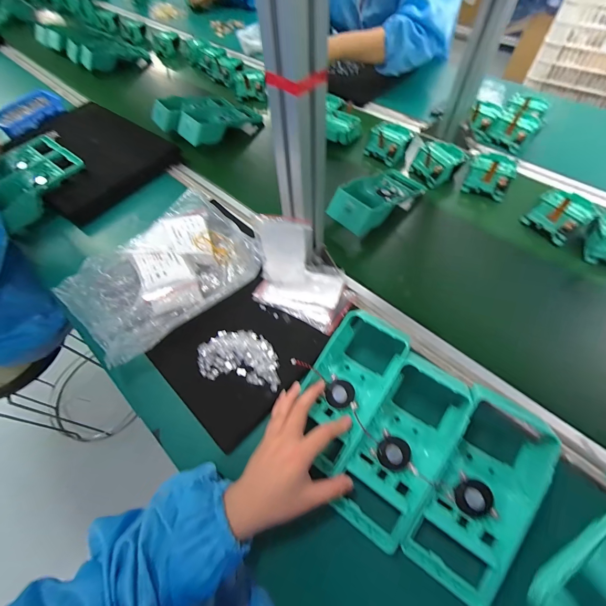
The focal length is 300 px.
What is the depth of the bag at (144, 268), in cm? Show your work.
Opposite edges: (85, 329), (236, 224)
True size ≈ 27.9 cm
Size in pixels = √((236 − 85)² + (329 − 224)²) = 184 px
Distance = focal length × true size ÷ size in pixels = 300 × 27.9 ÷ 184 = 45.5 cm
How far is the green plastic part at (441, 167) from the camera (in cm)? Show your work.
Opposite edges: (453, 144), (424, 184)
True size ≈ 9.6 cm
Size in pixels = √((453 − 424)² + (184 − 144)²) = 49 px
Distance = focal length × true size ÷ size in pixels = 300 × 9.6 ÷ 49 = 58.8 cm
